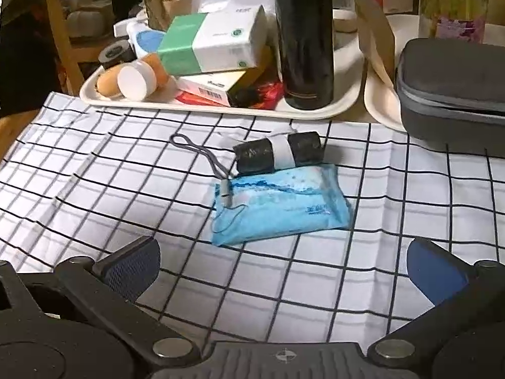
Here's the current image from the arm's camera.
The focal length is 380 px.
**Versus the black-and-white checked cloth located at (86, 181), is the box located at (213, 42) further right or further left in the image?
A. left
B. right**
B. right

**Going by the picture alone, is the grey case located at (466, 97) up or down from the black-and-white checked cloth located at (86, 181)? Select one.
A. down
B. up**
B. up

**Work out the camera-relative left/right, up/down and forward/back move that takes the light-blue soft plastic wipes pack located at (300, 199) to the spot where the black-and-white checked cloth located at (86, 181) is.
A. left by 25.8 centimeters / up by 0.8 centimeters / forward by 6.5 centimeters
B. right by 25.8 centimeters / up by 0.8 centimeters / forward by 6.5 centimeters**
A. left by 25.8 centimeters / up by 0.8 centimeters / forward by 6.5 centimeters

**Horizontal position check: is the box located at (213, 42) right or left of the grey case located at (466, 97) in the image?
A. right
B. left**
B. left

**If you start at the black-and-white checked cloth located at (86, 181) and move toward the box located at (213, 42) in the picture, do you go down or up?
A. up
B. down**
A. up

